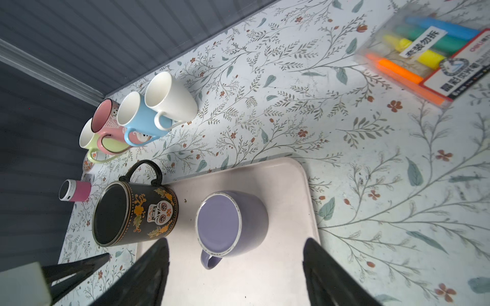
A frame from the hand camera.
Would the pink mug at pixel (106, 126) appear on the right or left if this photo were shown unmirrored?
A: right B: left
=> B: left
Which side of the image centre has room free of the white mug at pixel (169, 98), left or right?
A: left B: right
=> B: right
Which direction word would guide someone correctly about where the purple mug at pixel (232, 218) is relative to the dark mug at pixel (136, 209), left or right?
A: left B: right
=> B: right
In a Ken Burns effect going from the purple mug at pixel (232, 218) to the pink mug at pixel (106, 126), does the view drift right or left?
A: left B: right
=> A: left
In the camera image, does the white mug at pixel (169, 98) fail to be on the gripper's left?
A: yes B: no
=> B: no
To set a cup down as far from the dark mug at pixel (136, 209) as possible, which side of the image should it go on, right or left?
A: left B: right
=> B: right
